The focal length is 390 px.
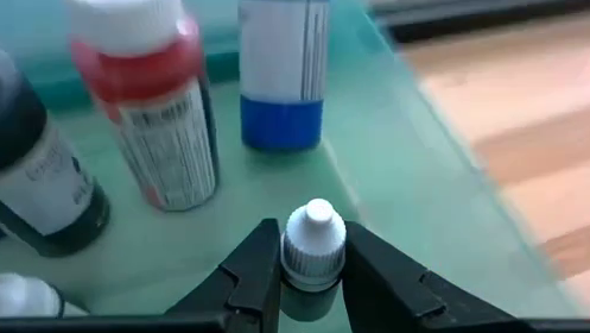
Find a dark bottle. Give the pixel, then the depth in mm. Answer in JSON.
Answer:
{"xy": [1, 154], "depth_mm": 95}

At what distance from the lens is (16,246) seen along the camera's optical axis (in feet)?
0.481

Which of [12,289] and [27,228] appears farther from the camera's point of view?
[27,228]

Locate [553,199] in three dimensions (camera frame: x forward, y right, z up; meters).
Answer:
(0.179, 0.119, -0.015)

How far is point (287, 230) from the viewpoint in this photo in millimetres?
95

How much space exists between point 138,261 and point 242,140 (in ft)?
0.226

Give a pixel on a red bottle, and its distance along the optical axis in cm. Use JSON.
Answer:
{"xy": [156, 112], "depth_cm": 10.8}

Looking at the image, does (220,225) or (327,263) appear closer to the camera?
(327,263)

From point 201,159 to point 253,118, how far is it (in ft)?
0.118

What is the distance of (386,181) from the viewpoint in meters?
0.177

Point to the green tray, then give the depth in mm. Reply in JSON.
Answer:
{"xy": [376, 136], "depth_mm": 190}

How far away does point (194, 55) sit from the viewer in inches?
4.03

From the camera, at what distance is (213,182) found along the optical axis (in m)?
0.155

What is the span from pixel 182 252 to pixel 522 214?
0.149 metres

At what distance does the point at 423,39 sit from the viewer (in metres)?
0.230

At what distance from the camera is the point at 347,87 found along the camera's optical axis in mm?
205

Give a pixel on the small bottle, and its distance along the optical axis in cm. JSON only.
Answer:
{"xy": [312, 250], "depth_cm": 9.0}

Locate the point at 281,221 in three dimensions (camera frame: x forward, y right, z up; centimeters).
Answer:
(16.2, -0.6, -2.3)

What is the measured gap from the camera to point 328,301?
4.09 inches

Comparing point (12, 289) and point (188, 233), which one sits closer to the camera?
point (12, 289)

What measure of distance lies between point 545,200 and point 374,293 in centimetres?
14.1

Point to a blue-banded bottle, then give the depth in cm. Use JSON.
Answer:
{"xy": [283, 54], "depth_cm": 14.3}
